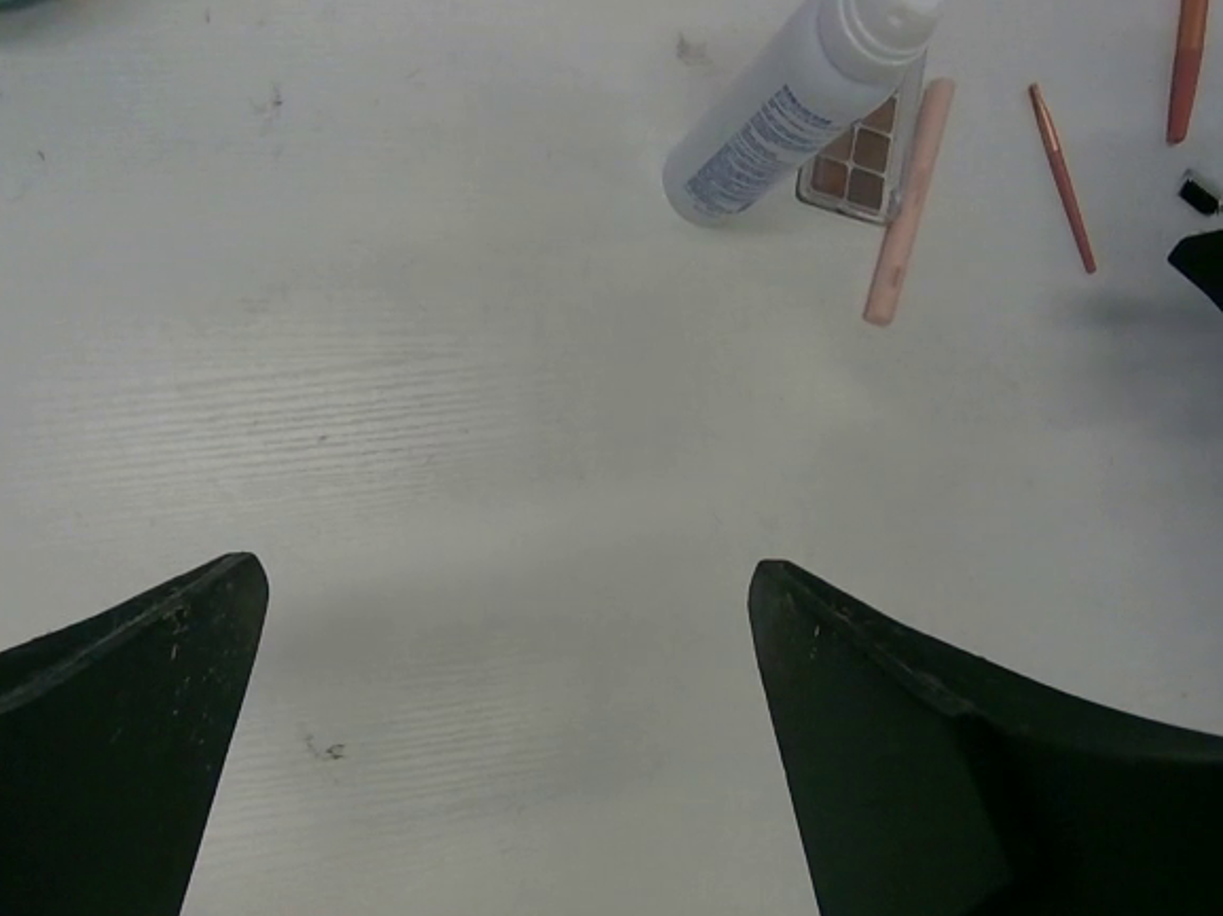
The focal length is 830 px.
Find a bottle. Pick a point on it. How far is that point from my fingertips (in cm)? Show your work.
Where the fingertips would meet: at (507, 572), depth ~ 14.9 cm
Bottle: at (845, 51), depth ~ 25.5 cm
Ahead = object depth - fingertip depth = 25.5 - 14.9 = 10.6 cm
Right of the fingertips ~ 10.1 cm
Down from the fingertips ~ -15.0 cm
Total distance = sqrt(ahead**2 + right**2 + down**2) = sqrt(10.6**2 + 10.1**2 + (-15.0)**2) = 21.0 cm
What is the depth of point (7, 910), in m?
0.079
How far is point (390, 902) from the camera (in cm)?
34.5
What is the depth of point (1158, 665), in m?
0.433
